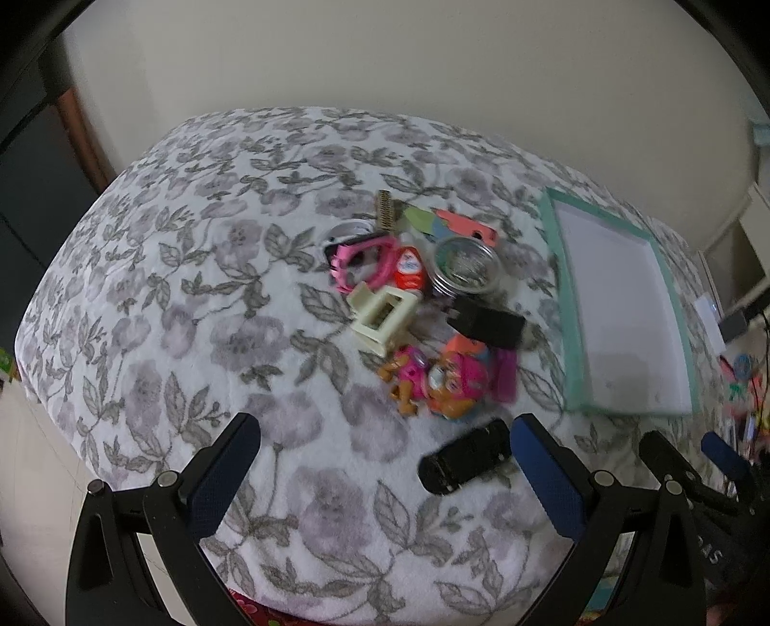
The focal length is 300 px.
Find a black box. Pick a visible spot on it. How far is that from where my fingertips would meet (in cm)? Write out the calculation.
Where the fingertips would meet: pixel (383, 407), depth ≈ 13.1 cm
Black box: pixel (486, 323), depth ≈ 21.3 cm
Ahead = object depth − fingertip depth = 21.3 − 13.1 = 8.2 cm
Right of the fingertips ≈ 7.7 cm
Down from the fingertips ≈ -4.0 cm
Total distance = √(ahead² + right² + down²) = √(8.2² + 7.7² + (-4.0)²) = 11.9 cm
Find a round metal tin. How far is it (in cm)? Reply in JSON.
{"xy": [465, 265], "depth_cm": 25.9}
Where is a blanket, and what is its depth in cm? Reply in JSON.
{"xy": [193, 289], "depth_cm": 26.6}
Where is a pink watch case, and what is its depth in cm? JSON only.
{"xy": [359, 263], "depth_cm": 28.3}
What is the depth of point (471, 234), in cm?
28.8
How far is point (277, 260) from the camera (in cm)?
28.5
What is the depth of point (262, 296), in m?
0.266
